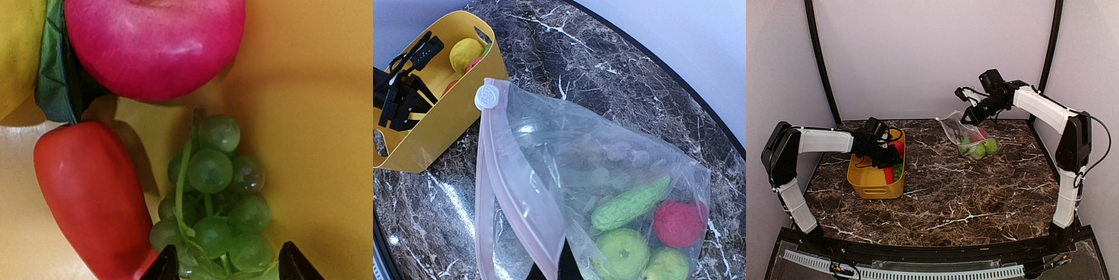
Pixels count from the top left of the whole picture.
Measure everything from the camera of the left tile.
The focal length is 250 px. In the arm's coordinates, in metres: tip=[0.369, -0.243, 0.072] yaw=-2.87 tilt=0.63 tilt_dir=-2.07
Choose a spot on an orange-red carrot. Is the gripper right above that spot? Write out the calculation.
Orange-red carrot: at (94, 194)
Where the gripper would land: (223, 249)
Error right in the picture ≈ -0.050 m
Error up in the picture ≈ 0.028 m
Picture right, in the arm's axes = (cos(yaw), sin(yaw)) = (cos(-2.87), sin(-2.87)) = (-0.963, -0.268)
Picture up, in the arm's axes = (-sin(yaw), cos(yaw)) = (0.268, -0.963)
Move = error right · picture right + error up · picture up = -0.050 · (-0.963, -0.268) + 0.028 · (0.268, -0.963) = (0.056, -0.014) m
Target = tip + move = (0.369, -0.243) + (0.056, -0.014) = (0.425, -0.257) m
Length of the move = √(0.056² + (-0.014)²) = 0.058 m
Lined up (within 0.02 m)? 0.058 ≥ 0.02, so no
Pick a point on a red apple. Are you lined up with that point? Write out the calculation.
Red apple: at (154, 20)
Where the gripper would land: (223, 249)
Error right in the picture ≈ -0.031 m
Error up in the picture ≈ 0.083 m
Picture right, in the arm's axes = (cos(yaw), sin(yaw)) = (cos(-2.87), sin(-2.87)) = (-0.963, -0.268)
Picture up, in the arm's axes = (-sin(yaw), cos(yaw)) = (0.268, -0.963)
Move = error right · picture right + error up · picture up = -0.031 · (-0.963, -0.268) + 0.083 · (0.268, -0.963) = (0.052, -0.072) m
Target = tip + move = (0.369, -0.243) + (0.052, -0.072) = (0.421, -0.315) m
Length of the move = √(0.052² + (-0.072)²) = 0.089 m
Lined up (within 0.02 m)? 0.089 ≥ 0.02, so no
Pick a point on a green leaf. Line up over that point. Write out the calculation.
Green leaf: at (57, 57)
Where the gripper would land: (223, 249)
Error right in the picture ≈ -0.066 m
Error up in the picture ≈ 0.080 m
Picture right, in the arm's axes = (cos(yaw), sin(yaw)) = (cos(-2.87), sin(-2.87)) = (-0.963, -0.268)
Picture up, in the arm's axes = (-sin(yaw), cos(yaw)) = (0.268, -0.963)
Move = error right · picture right + error up · picture up = -0.066 · (-0.963, -0.268) + 0.080 · (0.268, -0.963) = (0.085, -0.059) m
Target = tip + move = (0.369, -0.243) + (0.085, -0.059) = (0.454, -0.302) m
Length of the move = √(0.085² + (-0.059)²) = 0.103 m
Lined up before moving (within 0.02 m)? 0.103 ≥ 0.02, so no
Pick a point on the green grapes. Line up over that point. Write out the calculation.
Green grapes: at (215, 194)
Where the gripper would land: (223, 249)
Error right in the picture ≈ 0.001 m
Error up in the picture ≈ 0.023 m
Picture right, in the arm's axes = (cos(yaw), sin(yaw)) = (cos(-2.87), sin(-2.87)) = (-0.963, -0.268)
Picture up, in the arm's axes = (-sin(yaw), cos(yaw)) = (0.268, -0.963)
Move = error right · picture right + error up · picture up = 0.001 · (-0.963, -0.268) + 0.023 · (0.268, -0.963) = (0.005, -0.022) m
Target = tip + move = (0.369, -0.243) + (0.005, -0.022) = (0.374, -0.265) m
Length of the move = √(0.005² + (-0.022)²) = 0.023 m
Lined up before moving (within 0.02 m)? 0.023 ≥ 0.02, so no
